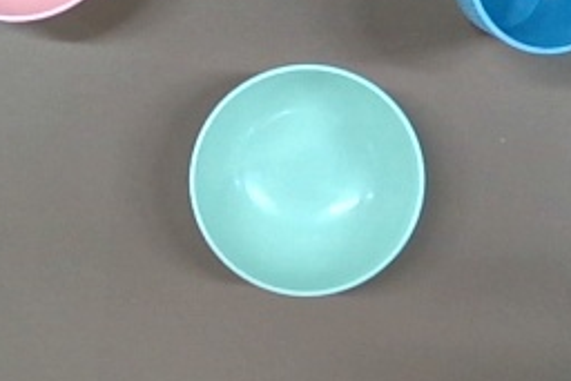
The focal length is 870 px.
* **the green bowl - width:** 5.4 inches
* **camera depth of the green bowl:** 21.5 inches
